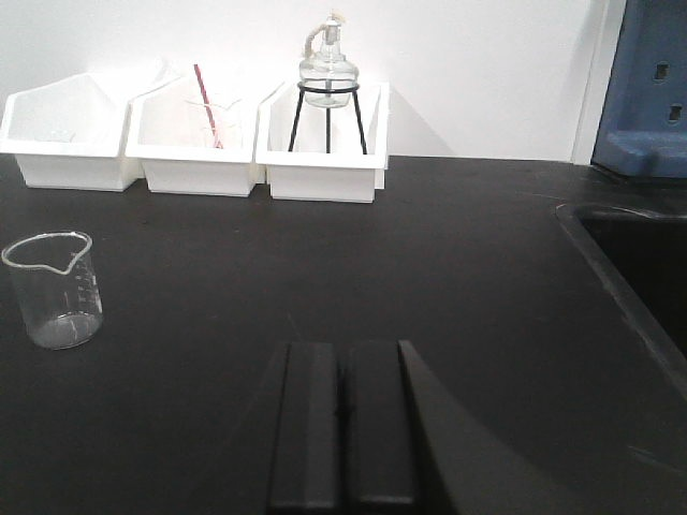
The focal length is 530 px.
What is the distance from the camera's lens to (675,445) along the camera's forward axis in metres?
0.335

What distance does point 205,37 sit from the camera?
0.791 meters

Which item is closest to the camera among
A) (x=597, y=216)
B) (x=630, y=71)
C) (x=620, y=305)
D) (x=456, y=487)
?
(x=456, y=487)

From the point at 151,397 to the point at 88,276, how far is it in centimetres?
11.1

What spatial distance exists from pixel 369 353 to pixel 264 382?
22 mm

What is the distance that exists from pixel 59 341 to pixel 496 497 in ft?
1.353

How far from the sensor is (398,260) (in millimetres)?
546

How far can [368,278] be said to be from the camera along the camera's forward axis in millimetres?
511

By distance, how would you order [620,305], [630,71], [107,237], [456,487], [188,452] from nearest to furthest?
[456,487] < [188,452] < [620,305] < [107,237] < [630,71]

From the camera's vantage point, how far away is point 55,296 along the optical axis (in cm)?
39.1

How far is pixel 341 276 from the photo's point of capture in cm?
51.3

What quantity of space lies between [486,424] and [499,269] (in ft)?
0.705

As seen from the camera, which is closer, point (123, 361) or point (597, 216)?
point (123, 361)

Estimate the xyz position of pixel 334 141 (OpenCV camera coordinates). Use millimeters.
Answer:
(-14, -148, 790)

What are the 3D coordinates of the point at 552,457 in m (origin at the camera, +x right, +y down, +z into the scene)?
(0.127, 0.133, 0.326)

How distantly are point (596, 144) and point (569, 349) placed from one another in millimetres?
510

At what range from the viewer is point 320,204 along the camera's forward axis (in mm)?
664

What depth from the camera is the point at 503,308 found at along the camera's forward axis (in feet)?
1.548

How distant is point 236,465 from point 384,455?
0.074 ft

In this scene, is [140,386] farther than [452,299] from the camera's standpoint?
No

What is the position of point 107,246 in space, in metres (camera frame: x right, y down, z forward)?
(-0.239, 0.006, 0.543)

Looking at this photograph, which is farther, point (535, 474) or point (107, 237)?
point (107, 237)

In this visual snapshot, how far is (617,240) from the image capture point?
60.2cm
